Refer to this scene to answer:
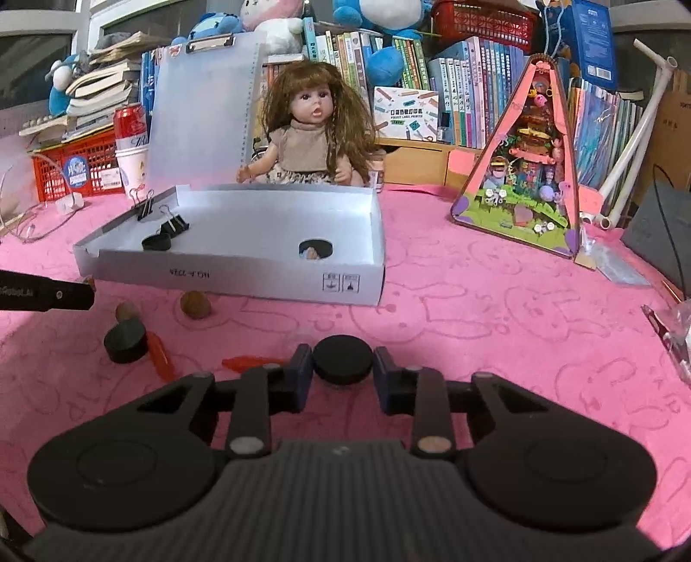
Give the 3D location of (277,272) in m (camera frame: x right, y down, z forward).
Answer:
(-0.046, -0.002, 0.231)

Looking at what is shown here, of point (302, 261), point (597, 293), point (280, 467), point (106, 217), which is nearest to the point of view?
point (280, 467)

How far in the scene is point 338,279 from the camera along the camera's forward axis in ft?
0.76

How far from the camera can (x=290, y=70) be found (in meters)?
0.42

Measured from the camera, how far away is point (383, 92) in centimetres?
50.1

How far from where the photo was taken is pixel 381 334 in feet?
0.71

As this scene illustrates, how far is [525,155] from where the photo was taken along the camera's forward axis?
13.35 inches

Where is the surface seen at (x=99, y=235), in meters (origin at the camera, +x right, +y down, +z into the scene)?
(-0.263, -0.043, 0.276)

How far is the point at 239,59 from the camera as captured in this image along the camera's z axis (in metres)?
0.46

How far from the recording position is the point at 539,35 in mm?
447

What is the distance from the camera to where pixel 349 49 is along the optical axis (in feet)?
1.68

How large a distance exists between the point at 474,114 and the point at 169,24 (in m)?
0.90

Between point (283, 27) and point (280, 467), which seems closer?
point (280, 467)

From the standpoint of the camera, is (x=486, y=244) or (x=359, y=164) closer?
(x=486, y=244)

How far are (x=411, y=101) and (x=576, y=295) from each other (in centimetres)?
42.4

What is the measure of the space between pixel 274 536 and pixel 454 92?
2.064 ft

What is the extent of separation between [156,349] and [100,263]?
0.14m
